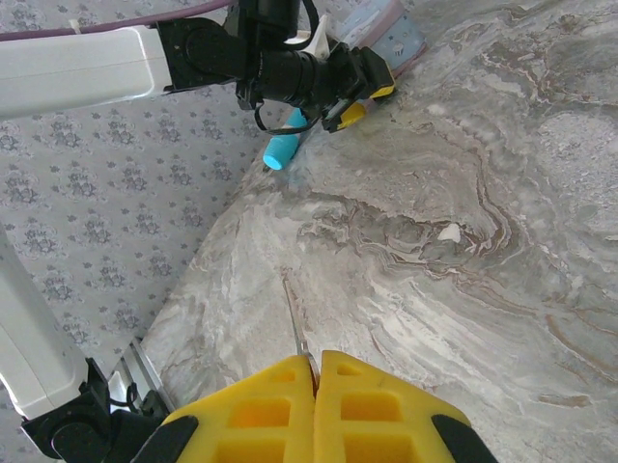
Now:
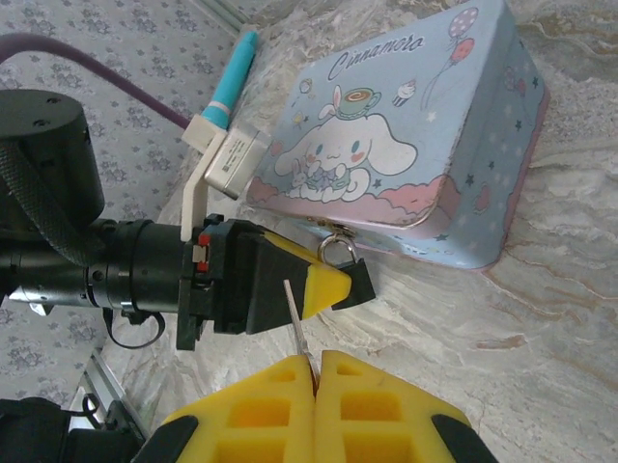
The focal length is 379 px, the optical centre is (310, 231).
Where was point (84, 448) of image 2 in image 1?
[127, 427]
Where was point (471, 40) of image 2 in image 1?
moved
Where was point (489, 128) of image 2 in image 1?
moved
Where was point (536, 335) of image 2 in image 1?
[602, 398]
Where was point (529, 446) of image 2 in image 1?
out of view
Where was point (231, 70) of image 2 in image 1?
hidden
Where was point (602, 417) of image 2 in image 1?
out of view
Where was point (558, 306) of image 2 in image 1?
out of view
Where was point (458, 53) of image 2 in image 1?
moved
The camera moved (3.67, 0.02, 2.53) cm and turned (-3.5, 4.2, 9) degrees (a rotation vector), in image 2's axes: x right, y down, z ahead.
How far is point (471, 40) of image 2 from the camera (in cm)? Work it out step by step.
Match in image 1: it moved, so can't triangulate
Estimated depth ≈ 18.2 cm
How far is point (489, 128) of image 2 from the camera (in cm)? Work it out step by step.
Match in image 1: it moved, so can't triangulate
Estimated depth ≈ 18.2 cm
